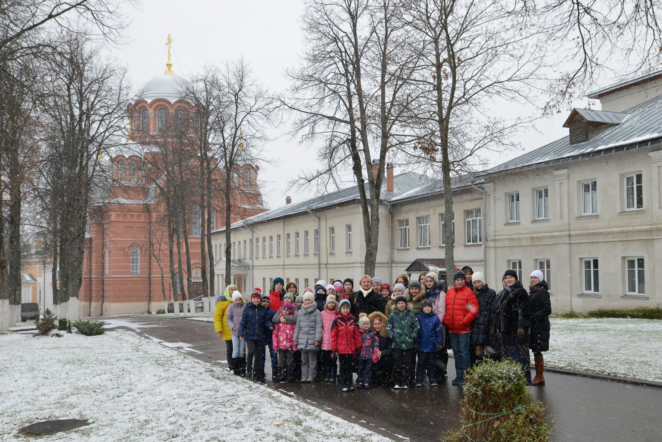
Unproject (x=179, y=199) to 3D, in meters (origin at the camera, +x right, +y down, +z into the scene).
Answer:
(-8.11, -1.13, 31.58)

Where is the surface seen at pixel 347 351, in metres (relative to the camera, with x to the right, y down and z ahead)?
(0.27, 2.11, 9.59)

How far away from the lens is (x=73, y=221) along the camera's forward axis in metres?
24.1

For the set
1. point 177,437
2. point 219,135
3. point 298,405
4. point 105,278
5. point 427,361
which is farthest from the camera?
point 105,278

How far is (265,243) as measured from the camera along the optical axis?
48375 millimetres

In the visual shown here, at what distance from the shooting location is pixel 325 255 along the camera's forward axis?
38.5m

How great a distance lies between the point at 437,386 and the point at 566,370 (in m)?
2.57

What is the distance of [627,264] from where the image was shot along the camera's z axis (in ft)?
71.5

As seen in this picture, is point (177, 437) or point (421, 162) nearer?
point (177, 437)

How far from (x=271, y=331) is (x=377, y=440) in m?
4.68

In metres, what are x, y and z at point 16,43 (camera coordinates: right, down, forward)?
(-7.35, -4.14, 13.80)

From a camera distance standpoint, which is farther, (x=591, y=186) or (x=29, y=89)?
(x=591, y=186)

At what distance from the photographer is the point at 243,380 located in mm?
10227

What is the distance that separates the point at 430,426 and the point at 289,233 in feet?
123

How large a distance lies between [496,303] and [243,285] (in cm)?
4592

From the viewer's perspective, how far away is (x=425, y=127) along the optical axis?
59.5ft

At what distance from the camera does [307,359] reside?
10320mm

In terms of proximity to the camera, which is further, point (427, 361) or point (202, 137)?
point (202, 137)

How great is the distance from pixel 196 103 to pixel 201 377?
21.6 metres

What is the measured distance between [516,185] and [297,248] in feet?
64.9

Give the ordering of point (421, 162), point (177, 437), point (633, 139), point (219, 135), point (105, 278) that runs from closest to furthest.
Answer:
point (177, 437) → point (421, 162) → point (633, 139) → point (219, 135) → point (105, 278)

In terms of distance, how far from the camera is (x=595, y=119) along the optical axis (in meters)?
24.2

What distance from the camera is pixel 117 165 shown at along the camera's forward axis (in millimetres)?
29734
